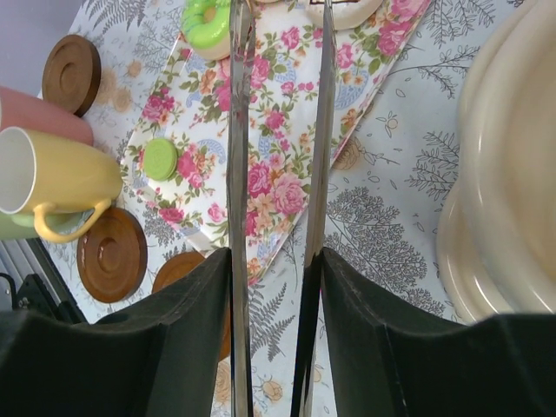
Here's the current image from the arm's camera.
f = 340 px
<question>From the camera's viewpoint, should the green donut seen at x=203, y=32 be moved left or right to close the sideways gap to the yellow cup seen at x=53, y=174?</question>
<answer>left</answer>
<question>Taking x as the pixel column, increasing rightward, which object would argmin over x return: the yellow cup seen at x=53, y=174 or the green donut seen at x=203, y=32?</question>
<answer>the yellow cup</answer>
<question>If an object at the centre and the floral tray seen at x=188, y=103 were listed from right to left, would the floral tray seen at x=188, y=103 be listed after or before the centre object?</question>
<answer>after</answer>
